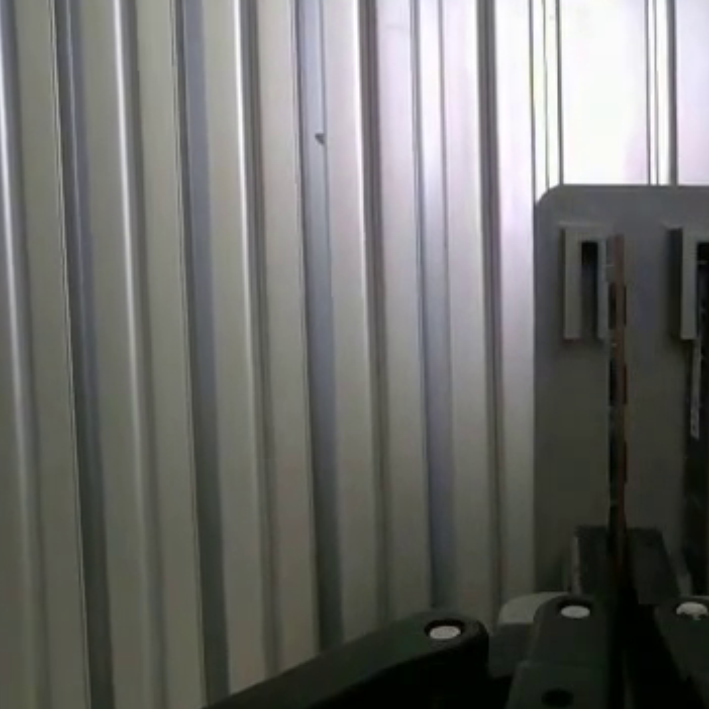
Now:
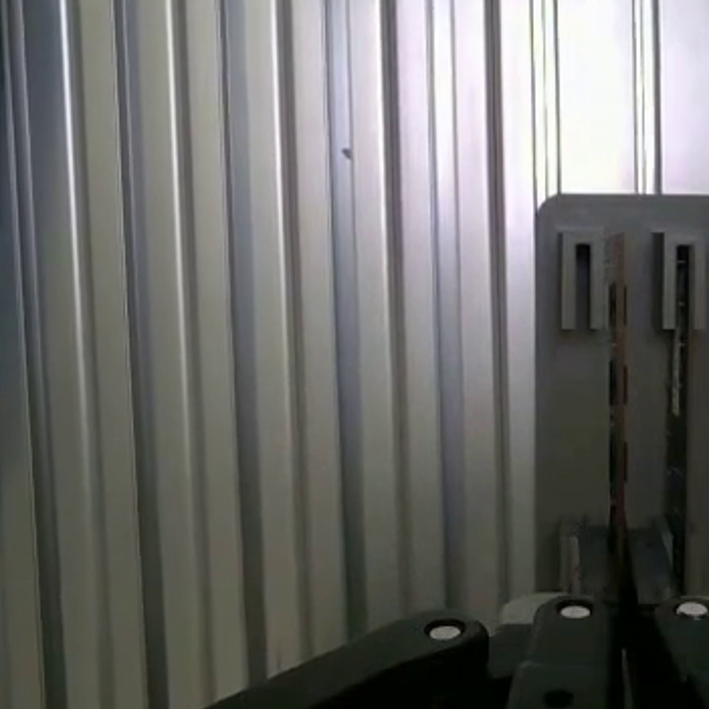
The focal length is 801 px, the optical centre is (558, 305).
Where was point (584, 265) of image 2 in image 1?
[591, 266]
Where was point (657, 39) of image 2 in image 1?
[673, 8]
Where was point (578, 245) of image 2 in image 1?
[584, 243]
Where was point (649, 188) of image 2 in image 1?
[663, 178]
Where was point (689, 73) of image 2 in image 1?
out of view
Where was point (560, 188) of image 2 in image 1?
[562, 178]
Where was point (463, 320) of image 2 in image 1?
[452, 328]
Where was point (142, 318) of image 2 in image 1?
[87, 325]
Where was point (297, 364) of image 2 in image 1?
[263, 378]
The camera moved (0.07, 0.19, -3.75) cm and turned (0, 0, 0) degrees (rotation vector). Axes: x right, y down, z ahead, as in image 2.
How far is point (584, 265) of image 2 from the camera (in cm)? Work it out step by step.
Same point in image 1: (591, 266)
Lens distortion: small
Corrected for the turn = (591, 266) rotated by (0, 0, 0) degrees = (591, 266)
Parallax in x = 591 − 584 = 7 px, too small to triangulate
Depth ≈ 29.6 cm
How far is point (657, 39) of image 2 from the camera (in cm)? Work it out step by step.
Same point in image 1: (673, 8)
Lens distortion: small
Corrected for the turn = (673, 8) rotated by (0, 0, 0) degrees = (673, 8)
Parallax in y = 8 − 39 = -31 px
Pixels from centre = 8 − 305 = -297 px
Depth = (focal length × move down − pixels from centre × move ahead) / parallax = (801 × 0.19 − (-297) × (-3.75)) / (-31) = (152.19 − 1113.75) / (-31) = -961.56 / (-31) = 31.0 cm
